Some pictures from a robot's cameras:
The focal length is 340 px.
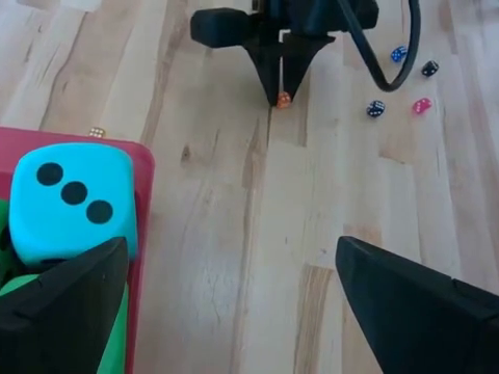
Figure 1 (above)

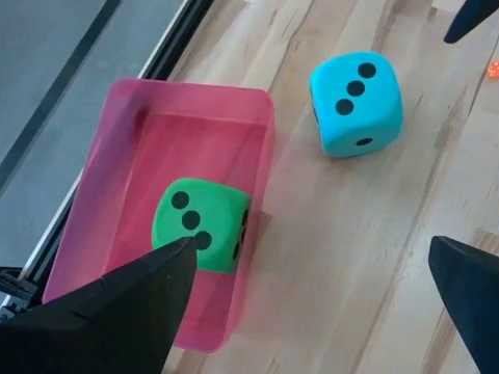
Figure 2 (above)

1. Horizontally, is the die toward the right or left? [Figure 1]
left
